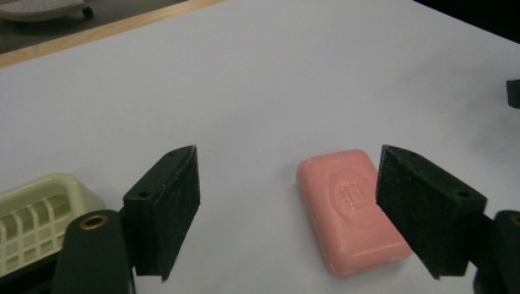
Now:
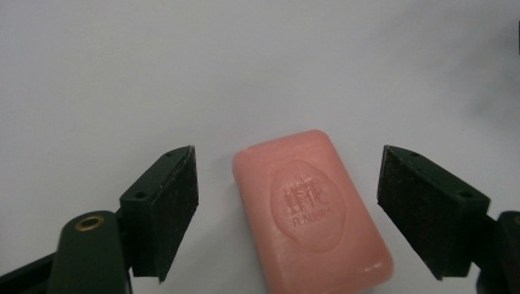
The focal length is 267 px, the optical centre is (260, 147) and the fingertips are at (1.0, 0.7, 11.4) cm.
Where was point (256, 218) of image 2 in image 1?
[320, 205]
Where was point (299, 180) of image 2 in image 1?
[349, 182]
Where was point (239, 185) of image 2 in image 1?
[303, 184]
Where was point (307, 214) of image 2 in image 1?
[355, 204]
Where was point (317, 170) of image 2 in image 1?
[360, 176]
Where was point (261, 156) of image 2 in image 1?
[321, 164]
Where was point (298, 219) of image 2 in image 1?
[350, 207]
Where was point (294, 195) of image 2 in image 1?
[346, 191]
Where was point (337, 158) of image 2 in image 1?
[375, 169]
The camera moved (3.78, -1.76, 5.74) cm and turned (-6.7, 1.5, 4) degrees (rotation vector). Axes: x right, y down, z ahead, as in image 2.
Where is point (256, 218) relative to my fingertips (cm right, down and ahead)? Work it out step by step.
Match in image 1: (320, 205)
Lens distortion: small
With the camera's turn undone = (320, 205) rotated by (6.7, -1.5, -4) degrees = (314, 169)
Parallax in x = 314 − 256 = 58 px
Pixels from centre = 314 − 260 = 54 px
Depth = (focal length × move right − pixels from centre × move ahead) / parallax = (267 × 3.78 − 54 × 5.74) / 58 = (1009.26 − 309.96) / 58 = 699.3 / 58 = 12.1 cm
Right of the camera = (x − centre x) × depth / focal length = (256 − 260) × 12.1 / 267 = -0.2 cm
Down from the camera = (y − centre y) × depth / focal length = (218 − 147) × 12.1 / 267 = 3.2 cm
Offset = (right, down, depth) − fingertips = (-0.2, 3.2, 12.1) − (1.0, 0.7, 11.4) = (-1.2, 2.5, 0.7) cm
Between the fingers? no
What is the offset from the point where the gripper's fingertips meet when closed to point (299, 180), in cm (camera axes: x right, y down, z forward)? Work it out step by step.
Match in image 1: (349, 182)
Lens distortion: small
With the camera's turn undone = (349, 182) rotated by (6.7, -1.5, -4) degrees = (342, 145)
Parallax in x = 342 − 299 = 43 px
Pixels from centre = 342 − 260 = 82 px
Depth = (focal length × move right − pixels from centre × move ahead) / parallax = (267 × 3.78 − 82 × 5.74) / 43 = (1009.26 − 470.68) / 43 = 538.58 / 43 = 12.5 cm
Right of the camera = (x − centre x) × depth / focal length = (299 − 260) × 12.5 / 267 = 1.8 cm
Down from the camera = (y − centre y) × depth / focal length = (180 − 147) × 12.5 / 267 = 1.5 cm
Offset = (right, down, depth) − fingertips = (1.8, 1.5, 12.5) − (1.0, 0.7, 11.4) = (0.8, 0.8, 1.1) cm
Between the fingers? maybe
